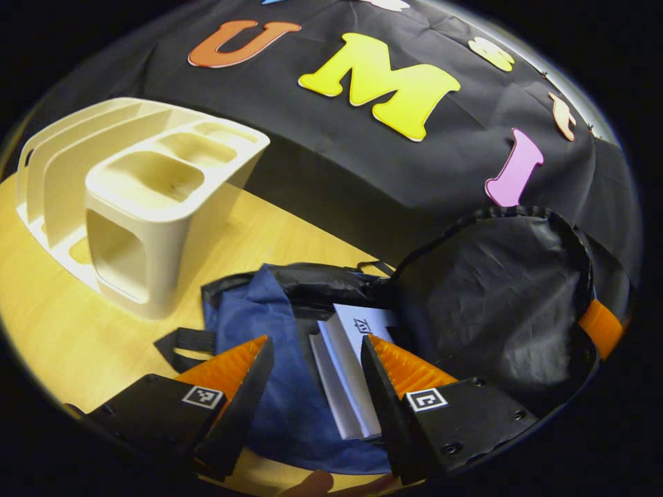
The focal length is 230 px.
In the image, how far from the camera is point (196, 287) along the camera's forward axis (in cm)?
22.1

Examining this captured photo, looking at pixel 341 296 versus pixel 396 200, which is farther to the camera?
pixel 396 200

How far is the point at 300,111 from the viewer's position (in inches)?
16.47

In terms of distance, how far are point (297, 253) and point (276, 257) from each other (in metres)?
0.059

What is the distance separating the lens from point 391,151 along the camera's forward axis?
1.529 feet

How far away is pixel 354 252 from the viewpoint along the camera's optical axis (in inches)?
23.01

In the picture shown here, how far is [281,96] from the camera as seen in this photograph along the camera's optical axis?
396 millimetres

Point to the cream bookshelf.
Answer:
(141, 200)

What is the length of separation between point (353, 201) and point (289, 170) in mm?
179

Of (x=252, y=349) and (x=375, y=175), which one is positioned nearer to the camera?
(x=252, y=349)

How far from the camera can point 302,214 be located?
0.549m

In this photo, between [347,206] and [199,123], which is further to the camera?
[347,206]

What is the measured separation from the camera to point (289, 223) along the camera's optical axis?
497 millimetres

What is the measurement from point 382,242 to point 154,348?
1.879 feet

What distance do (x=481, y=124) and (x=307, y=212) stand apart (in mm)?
572

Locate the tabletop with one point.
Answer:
(72, 331)

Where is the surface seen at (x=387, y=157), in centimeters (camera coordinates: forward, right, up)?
(47.3, 13.6, 24.9)

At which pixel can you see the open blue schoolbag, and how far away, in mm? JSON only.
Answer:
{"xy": [286, 386], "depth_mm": 167}

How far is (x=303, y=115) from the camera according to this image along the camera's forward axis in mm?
423

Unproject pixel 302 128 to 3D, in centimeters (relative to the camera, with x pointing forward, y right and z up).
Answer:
(43.8, -6.5, 32.1)
